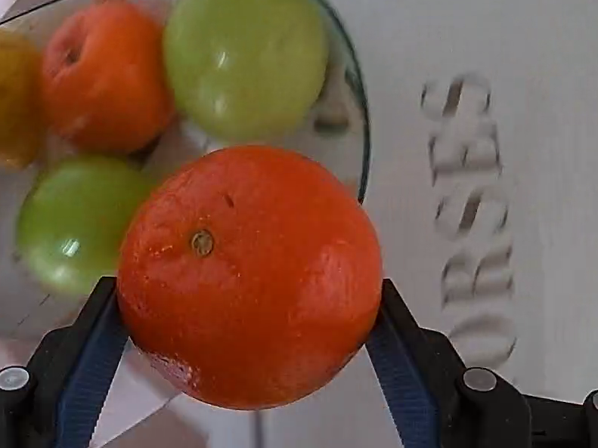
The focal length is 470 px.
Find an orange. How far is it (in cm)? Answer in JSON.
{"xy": [249, 272], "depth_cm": 8.6}
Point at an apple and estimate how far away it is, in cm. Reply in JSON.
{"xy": [245, 36], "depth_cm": 13.2}
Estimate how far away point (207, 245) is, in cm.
8.9
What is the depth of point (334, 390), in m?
0.163
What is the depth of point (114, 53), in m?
0.156
